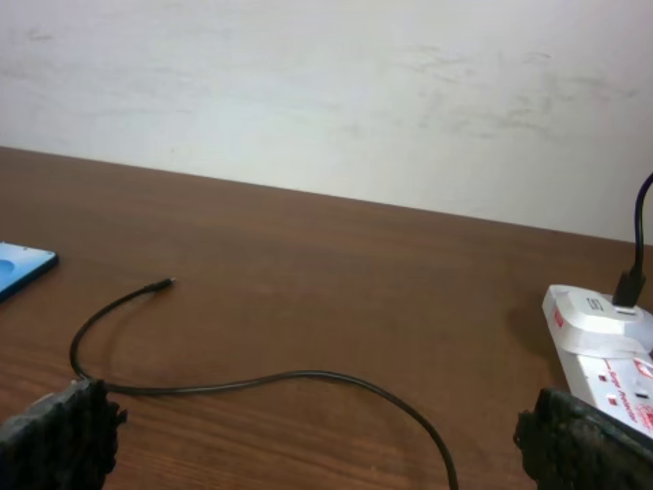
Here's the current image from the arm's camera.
Straight-line distance, gripper fingertips to the socket located at (622, 368)?
A: 0.323 metres B: 1.103 metres C: 0.733 metres D: 0.487 metres
A
